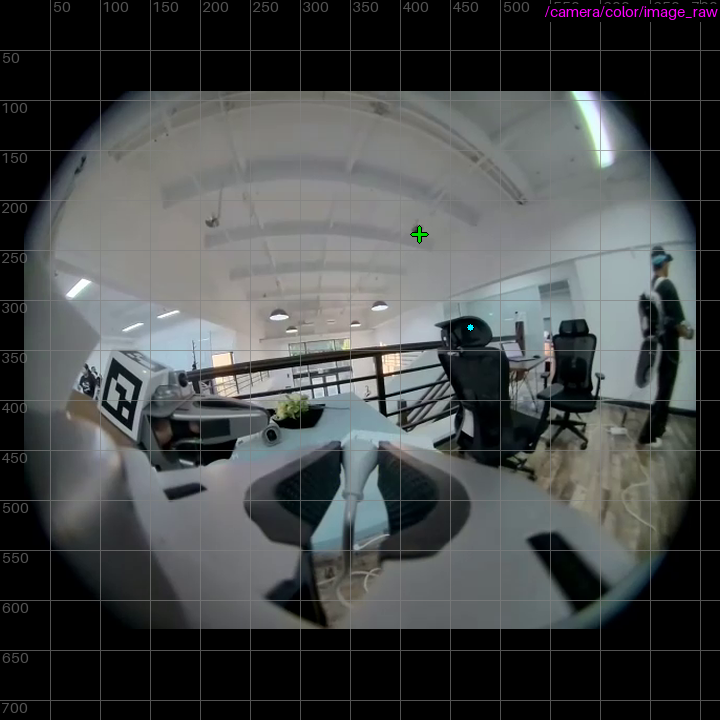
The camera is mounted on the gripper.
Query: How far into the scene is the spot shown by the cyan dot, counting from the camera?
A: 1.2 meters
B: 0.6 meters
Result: B: 0.6 meters
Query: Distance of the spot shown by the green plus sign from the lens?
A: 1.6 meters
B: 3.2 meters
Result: B: 3.2 meters
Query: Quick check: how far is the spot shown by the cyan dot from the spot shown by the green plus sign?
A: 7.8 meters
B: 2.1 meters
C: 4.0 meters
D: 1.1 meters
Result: C: 4.0 meters
